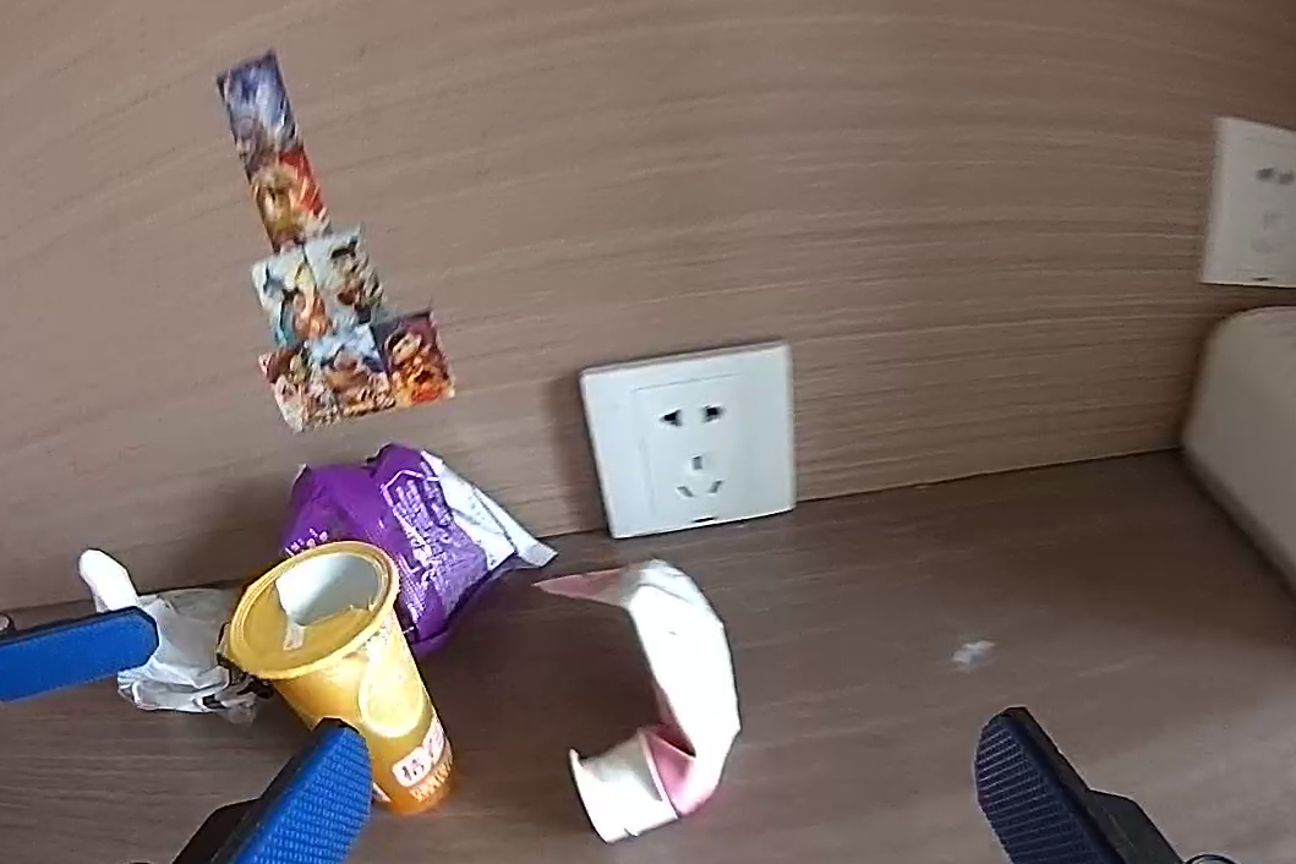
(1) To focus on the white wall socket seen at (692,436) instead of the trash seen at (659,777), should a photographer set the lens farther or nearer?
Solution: farther
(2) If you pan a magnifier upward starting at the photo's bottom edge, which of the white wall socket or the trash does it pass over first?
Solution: the trash
